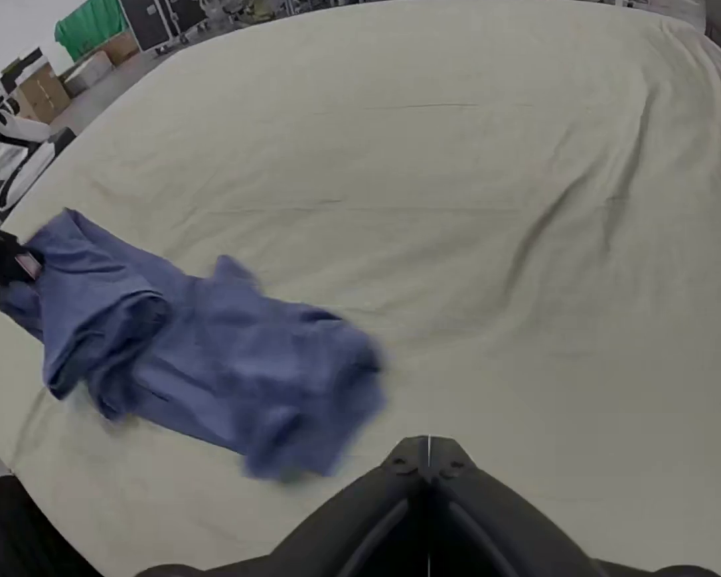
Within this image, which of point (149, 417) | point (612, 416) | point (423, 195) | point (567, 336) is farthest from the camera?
point (423, 195)

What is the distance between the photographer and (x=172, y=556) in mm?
232

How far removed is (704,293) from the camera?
9.25 inches

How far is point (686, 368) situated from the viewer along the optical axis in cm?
20.9

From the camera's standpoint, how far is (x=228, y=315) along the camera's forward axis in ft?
1.087

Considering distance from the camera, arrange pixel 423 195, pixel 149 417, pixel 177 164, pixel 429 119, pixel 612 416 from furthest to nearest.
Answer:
pixel 177 164, pixel 429 119, pixel 423 195, pixel 149 417, pixel 612 416

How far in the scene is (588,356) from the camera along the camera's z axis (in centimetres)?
24.3

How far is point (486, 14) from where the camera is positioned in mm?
766

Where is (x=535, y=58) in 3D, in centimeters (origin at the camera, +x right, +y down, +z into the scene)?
(29.9, -42.1, 54.9)

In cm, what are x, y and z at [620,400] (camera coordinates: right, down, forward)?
(18.1, 8.1, 21.6)

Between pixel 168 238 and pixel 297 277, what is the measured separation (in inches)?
8.97

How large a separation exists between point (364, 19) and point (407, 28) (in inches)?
8.95

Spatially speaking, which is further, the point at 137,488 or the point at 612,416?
the point at 137,488

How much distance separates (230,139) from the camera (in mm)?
588

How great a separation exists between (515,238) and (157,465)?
38.0 cm

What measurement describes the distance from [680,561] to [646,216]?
1.030ft

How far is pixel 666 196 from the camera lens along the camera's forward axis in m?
0.303

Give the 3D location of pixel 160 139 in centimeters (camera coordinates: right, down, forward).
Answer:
(-43.1, -30.5, 69.6)

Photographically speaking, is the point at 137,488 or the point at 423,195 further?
the point at 423,195

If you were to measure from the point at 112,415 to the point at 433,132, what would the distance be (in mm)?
493

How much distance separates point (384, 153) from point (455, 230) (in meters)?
0.166

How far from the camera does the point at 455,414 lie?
0.248m

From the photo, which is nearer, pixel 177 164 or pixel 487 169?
pixel 487 169
